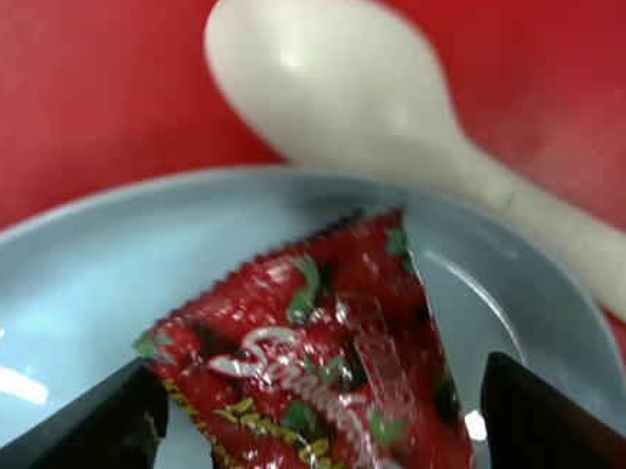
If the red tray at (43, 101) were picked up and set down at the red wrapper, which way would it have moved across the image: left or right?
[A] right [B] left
A
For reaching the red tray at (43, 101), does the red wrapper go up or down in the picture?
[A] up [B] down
A
